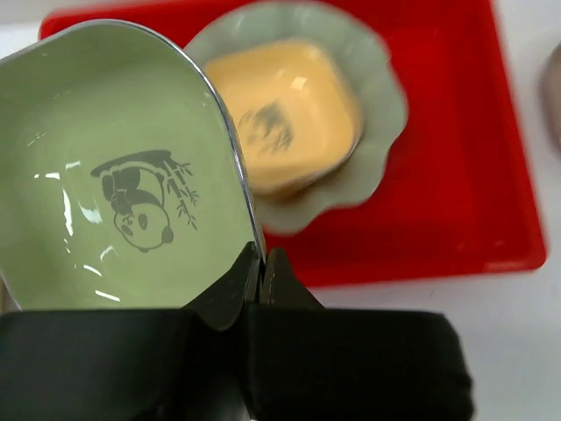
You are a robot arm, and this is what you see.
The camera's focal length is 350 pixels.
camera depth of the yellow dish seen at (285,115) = 35.6 cm
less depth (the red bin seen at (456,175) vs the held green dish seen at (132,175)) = The held green dish
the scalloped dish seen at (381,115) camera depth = 31.6 cm
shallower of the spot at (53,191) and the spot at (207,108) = The spot at (207,108)
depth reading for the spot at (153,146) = 16.1 cm
